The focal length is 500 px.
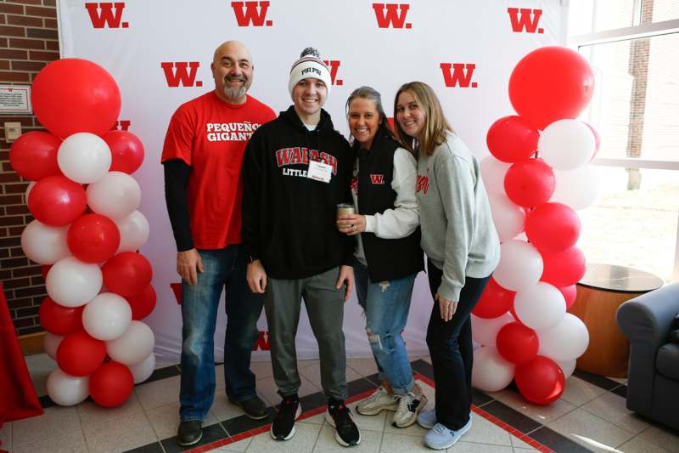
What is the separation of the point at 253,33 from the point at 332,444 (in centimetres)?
216

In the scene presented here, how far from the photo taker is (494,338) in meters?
2.61

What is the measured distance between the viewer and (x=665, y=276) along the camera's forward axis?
3656 mm

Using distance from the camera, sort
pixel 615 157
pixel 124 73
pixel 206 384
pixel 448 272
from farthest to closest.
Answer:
pixel 615 157 → pixel 124 73 → pixel 206 384 → pixel 448 272

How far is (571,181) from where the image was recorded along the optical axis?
241 centimetres

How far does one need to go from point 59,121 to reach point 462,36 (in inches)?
85.8

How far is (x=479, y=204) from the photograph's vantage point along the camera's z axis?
6.40 feet

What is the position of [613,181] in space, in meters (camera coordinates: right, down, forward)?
(1.97, -0.32, 3.60)

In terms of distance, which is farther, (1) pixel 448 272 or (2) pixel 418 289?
(2) pixel 418 289

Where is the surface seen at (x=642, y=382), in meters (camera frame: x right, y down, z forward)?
(1.41, 0.72, 2.33)

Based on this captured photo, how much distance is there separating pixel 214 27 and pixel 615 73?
2.81 meters

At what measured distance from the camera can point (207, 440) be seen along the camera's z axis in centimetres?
220

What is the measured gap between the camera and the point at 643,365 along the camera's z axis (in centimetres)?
231

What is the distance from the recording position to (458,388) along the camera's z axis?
6.94ft

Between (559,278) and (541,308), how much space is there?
0.20 metres

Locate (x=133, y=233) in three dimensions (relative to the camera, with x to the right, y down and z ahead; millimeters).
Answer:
(-1001, 33, 2426)

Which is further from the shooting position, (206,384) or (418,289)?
(418,289)

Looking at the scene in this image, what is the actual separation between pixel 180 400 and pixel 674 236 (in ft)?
10.0

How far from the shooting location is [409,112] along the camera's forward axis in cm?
198

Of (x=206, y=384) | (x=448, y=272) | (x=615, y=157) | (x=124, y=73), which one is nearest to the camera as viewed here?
(x=448, y=272)

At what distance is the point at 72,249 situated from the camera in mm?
2234

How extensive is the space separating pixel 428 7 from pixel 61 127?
203 centimetres
